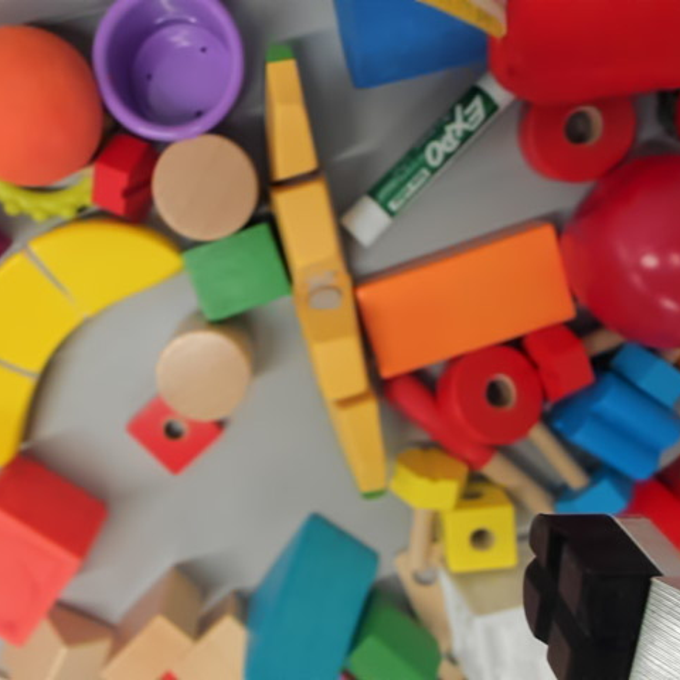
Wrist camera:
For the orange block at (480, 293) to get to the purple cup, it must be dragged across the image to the left.
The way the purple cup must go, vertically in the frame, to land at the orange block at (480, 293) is down.
